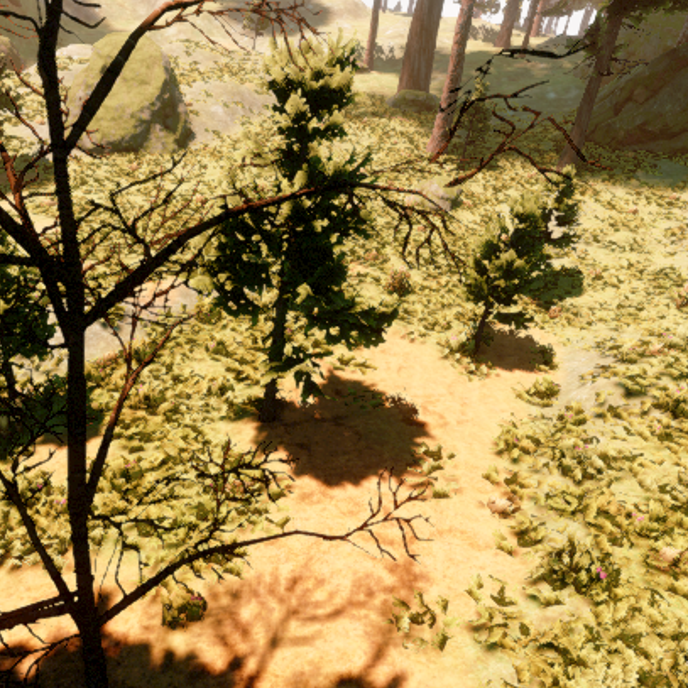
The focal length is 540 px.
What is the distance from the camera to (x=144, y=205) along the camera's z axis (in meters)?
19.1

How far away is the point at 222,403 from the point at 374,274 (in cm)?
709

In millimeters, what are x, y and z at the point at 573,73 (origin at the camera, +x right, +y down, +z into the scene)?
(15367, -18124, 37620)

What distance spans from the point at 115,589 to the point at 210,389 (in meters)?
4.69

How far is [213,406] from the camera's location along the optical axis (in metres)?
10.3

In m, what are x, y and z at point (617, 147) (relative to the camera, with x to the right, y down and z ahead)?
(13.18, -9.44, 27.01)

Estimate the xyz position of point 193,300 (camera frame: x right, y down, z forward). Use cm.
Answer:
(-373, -107, 1323)

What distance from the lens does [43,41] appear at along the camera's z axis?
2.59m

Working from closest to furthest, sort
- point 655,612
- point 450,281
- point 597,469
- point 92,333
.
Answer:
point 655,612 → point 597,469 → point 92,333 → point 450,281

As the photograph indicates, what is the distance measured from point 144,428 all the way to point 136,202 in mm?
12497

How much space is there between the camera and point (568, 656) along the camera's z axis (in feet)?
18.8

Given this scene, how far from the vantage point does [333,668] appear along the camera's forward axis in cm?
583

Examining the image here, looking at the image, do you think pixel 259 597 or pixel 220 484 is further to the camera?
pixel 220 484

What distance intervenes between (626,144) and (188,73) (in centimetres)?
2277

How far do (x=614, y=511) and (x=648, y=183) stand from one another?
18456 millimetres

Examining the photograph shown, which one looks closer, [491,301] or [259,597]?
[259,597]

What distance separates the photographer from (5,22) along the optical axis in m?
41.4

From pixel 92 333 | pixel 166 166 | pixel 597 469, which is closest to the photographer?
pixel 597 469

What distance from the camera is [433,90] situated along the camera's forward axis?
38.6m

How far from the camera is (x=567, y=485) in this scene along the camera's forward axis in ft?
28.0

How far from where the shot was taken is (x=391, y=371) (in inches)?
467

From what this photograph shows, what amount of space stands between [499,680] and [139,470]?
225 inches
